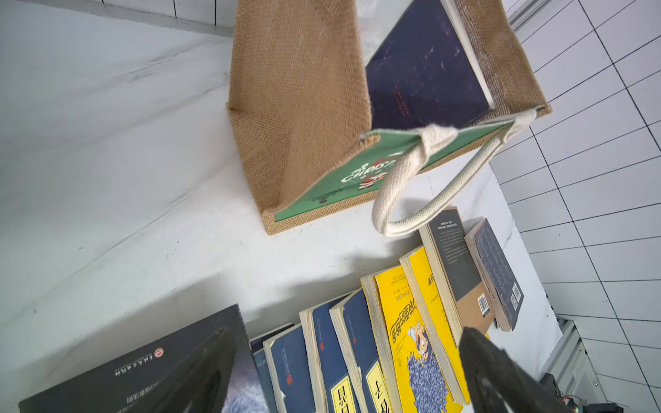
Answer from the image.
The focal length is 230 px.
Input: gripper needs to line up with the yellow book @ (425, 396) — move left or right?
Output: right
Input: Horizontal direction for moving the navy book @ (285, 346) to the yellow book @ (425, 396)? (left/right)
Output: right
Input: Please indicate whether the canvas bag @ (299, 98) is to the left or right of the robot's gripper in the image.
Output: left
